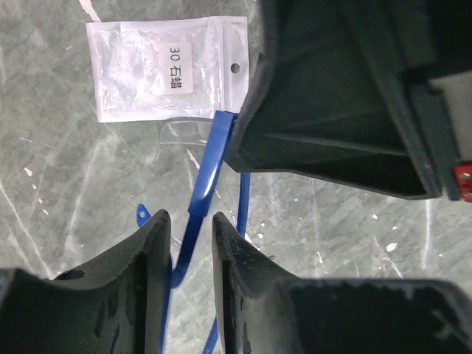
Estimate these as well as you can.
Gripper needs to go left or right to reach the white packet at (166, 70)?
Left, that's it.
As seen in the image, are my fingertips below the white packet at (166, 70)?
Yes.
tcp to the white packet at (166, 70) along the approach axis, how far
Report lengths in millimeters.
Still 94 millimeters.
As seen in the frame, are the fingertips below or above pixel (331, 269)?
The fingertips appear above pixel (331, 269) in the frame.
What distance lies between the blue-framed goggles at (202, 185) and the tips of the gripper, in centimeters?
Roughly 2.7 centimeters.
